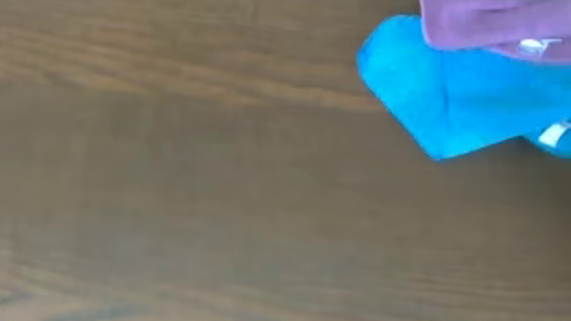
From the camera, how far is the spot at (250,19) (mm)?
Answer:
552 mm
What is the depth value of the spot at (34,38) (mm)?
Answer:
555 mm
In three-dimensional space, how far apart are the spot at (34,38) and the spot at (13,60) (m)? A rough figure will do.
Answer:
0.03 m
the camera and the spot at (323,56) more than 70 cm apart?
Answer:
no
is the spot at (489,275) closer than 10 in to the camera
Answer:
no
